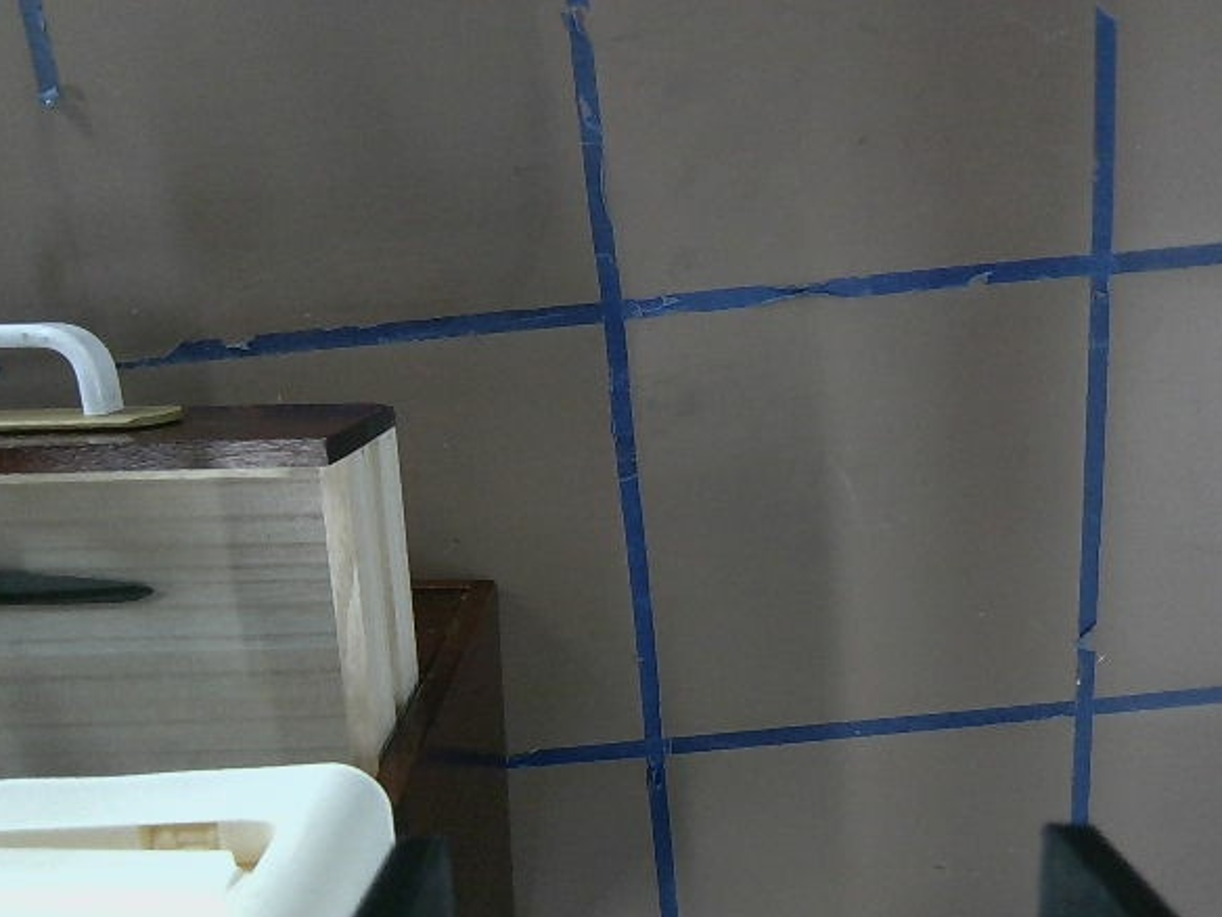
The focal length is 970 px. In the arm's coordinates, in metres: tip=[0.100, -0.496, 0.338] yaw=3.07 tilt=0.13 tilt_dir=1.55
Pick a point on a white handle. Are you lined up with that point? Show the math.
White handle: at (78, 344)
Going straight down, the gripper lands at: (685, 467)
Offset right in the picture ≈ -0.202 m
Offset up in the picture ≈ 0.077 m
Picture right, in the arm's axes = (cos(yaw), sin(yaw)) = (cos(3.07), sin(3.07)) = (-0.997, 0.072)
Picture up, in the arm's axes = (-sin(yaw), cos(yaw)) = (-0.072, -0.997)
Move = offset right × picture right + offset up × picture up = -0.202 × (-0.997, 0.072) + 0.077 × (-0.072, -0.997) = (0.196, -0.091) m
New position = tip + move = (0.100, -0.496) + (0.196, -0.091) = (0.296, -0.587) m
Distance to move = √(0.196² + (-0.091)²) = 0.216 m
Lined up (within 0.02 m)? 0.216 ≥ 0.02, so no
